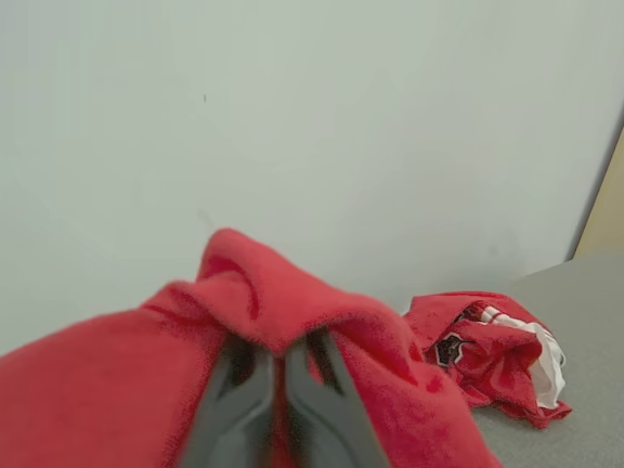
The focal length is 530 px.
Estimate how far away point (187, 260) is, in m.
0.74
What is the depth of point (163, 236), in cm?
69.9
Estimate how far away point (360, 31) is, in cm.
77.3
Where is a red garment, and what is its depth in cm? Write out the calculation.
Location: (489, 351)
Edges: (439, 293), (556, 419)
Apparent size = sqrt((556 - 439)^2 + (419 - 293)^2) = 172 px
Actual size ≈ 16.9 cm
Distance = focal length * actual size / apparent size = 530 * 16.9 / 172 = 52.1 cm
